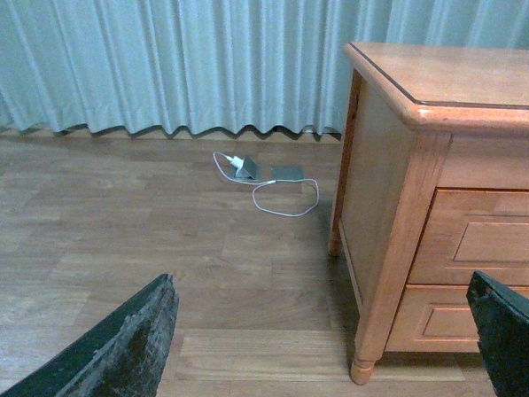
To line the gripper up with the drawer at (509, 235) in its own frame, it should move 269 millimeters right and 165 millimeters down.
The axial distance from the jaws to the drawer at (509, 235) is 285 millimeters.
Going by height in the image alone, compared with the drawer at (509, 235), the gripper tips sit lower.
